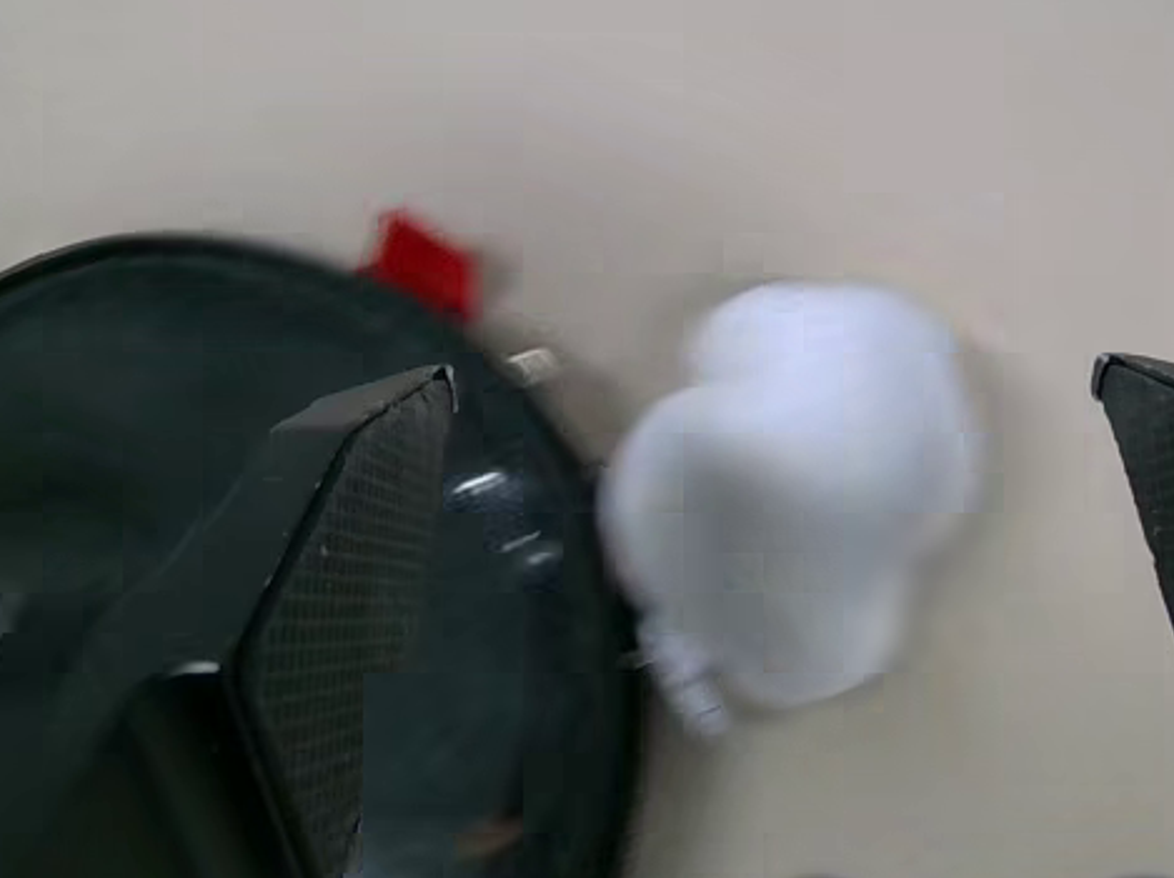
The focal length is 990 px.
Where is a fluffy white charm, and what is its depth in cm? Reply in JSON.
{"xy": [779, 499], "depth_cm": 18.6}
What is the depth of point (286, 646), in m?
0.065
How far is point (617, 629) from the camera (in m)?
0.174
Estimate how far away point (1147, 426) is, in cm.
9.7
